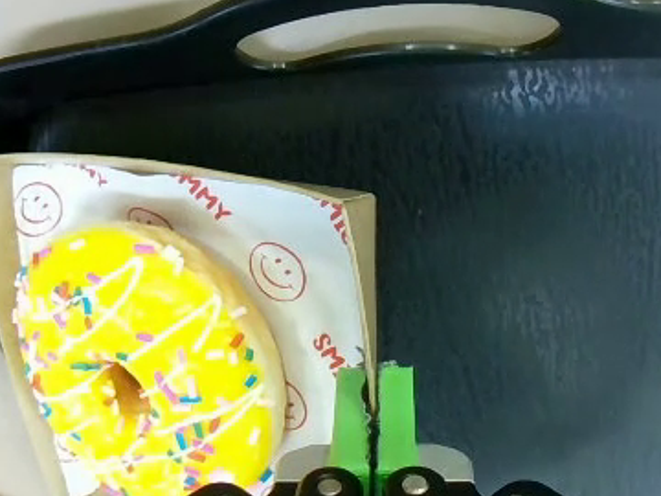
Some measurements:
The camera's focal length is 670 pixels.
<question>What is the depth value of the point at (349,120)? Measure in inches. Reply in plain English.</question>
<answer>Its depth is about 7.4 in.</answer>
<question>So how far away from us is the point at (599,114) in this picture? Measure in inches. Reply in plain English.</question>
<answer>The point at (599,114) sits about 7.0 in away.</answer>
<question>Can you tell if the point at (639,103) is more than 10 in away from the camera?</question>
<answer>no</answer>
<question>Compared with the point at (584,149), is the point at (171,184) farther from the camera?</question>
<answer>no</answer>
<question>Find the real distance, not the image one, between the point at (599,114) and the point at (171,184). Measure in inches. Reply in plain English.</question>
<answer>Approximately 4.7 in.</answer>
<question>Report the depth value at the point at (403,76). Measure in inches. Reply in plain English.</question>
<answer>Its depth is about 7.1 in.</answer>
